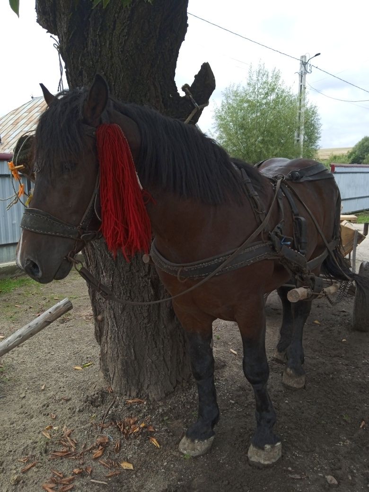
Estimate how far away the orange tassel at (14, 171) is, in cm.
210.4
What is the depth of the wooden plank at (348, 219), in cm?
602.5
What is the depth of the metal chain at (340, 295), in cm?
369.9
